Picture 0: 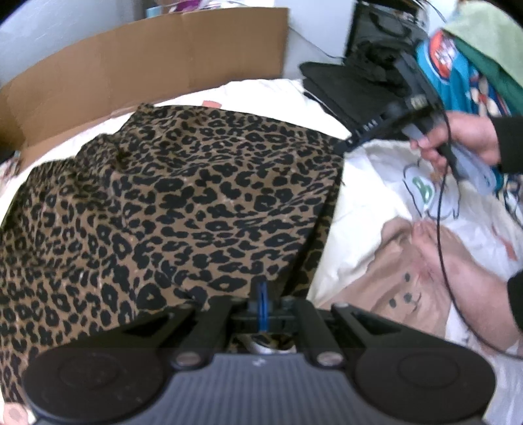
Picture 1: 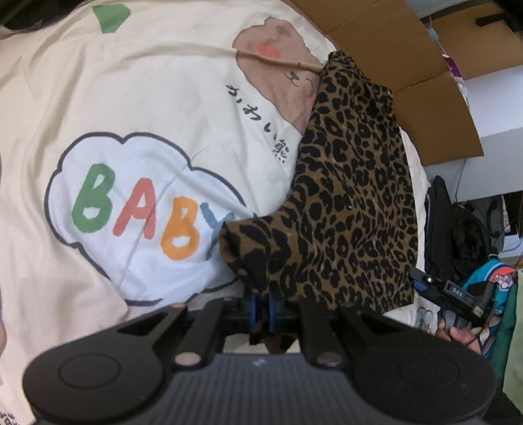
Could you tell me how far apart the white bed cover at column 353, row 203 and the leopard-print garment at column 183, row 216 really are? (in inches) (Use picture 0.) Approximately 8.6 inches.
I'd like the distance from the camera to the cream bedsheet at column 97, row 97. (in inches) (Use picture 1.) Looks like 5.4 inches.
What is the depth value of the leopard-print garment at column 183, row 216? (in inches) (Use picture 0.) About 10.8 inches from the camera.
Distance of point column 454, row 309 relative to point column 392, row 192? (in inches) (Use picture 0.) Best guess: 7.9 inches.
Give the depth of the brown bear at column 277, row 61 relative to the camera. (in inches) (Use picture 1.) 9.9 inches, roughly.
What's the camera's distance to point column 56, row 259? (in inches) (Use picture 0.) 9.0 inches from the camera.
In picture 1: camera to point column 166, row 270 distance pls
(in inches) 6.3 inches.
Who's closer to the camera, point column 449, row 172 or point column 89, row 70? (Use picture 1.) Pretty sure it's point column 89, row 70.
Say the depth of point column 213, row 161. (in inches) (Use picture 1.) Approximately 7.6 inches.
